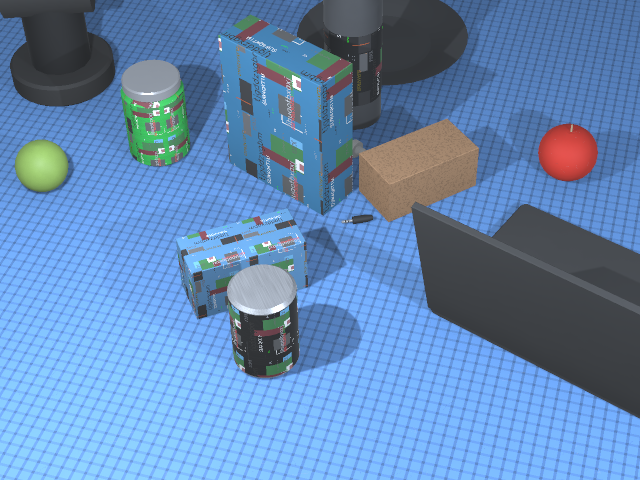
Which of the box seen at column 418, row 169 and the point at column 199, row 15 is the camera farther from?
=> The point at column 199, row 15.
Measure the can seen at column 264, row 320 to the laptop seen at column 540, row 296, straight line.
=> 1 foot.
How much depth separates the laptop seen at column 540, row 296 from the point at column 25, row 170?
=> 1 foot.
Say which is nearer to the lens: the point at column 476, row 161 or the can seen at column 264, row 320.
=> The can seen at column 264, row 320.
